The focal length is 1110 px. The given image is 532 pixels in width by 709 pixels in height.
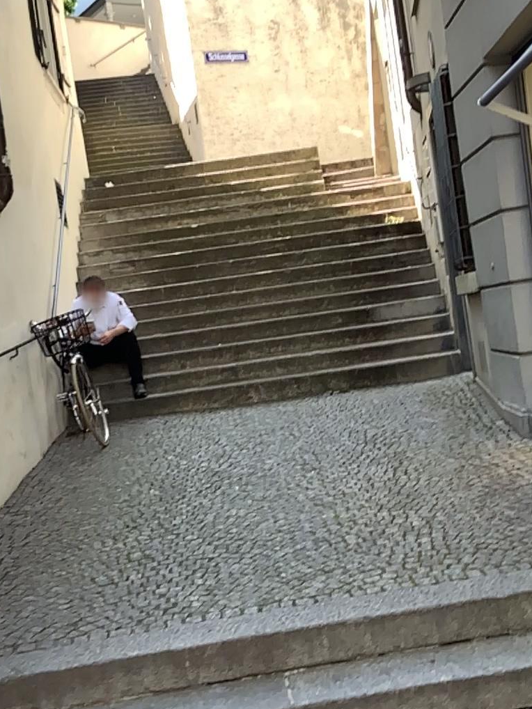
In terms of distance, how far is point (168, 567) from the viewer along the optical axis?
4.68 meters

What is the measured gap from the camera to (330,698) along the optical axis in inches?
140

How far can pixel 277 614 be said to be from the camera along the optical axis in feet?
12.9

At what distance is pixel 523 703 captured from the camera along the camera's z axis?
11.6ft

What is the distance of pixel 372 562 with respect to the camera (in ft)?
14.5

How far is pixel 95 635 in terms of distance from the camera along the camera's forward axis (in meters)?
3.97
